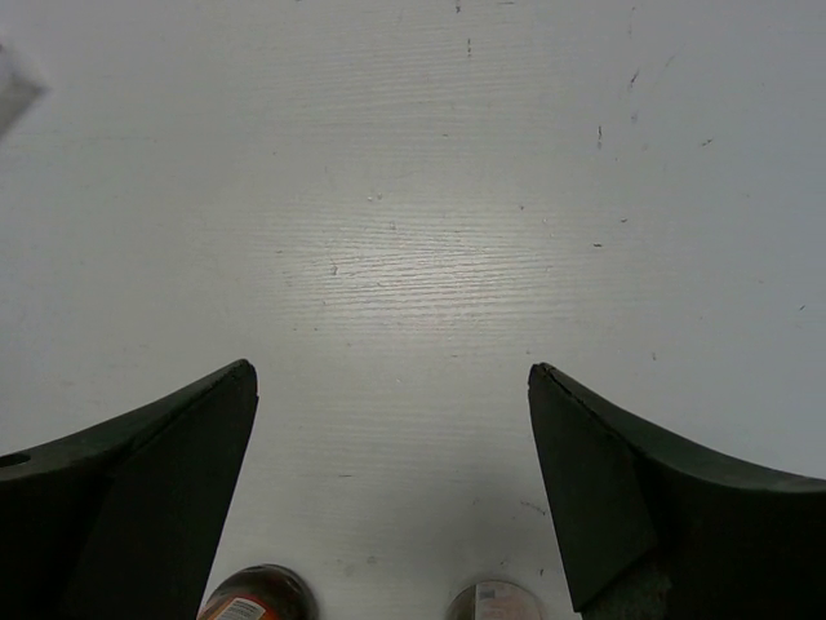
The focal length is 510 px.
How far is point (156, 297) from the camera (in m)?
0.34
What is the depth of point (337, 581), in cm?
30.4
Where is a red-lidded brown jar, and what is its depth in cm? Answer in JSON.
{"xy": [262, 593], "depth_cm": 27.5}
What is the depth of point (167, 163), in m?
0.35
